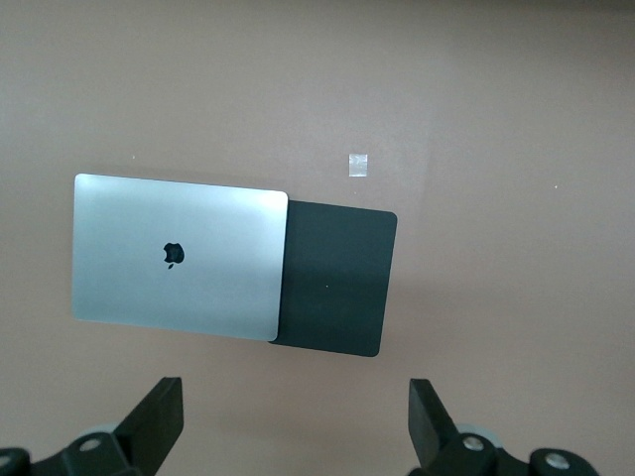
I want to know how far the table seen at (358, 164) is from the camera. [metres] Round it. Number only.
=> 0.52
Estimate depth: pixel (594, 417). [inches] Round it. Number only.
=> 21
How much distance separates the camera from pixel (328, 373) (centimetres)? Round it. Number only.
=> 55
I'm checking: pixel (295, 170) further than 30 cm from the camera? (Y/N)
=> Y
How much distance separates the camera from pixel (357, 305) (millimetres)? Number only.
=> 539
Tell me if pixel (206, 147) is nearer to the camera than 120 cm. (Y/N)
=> Y
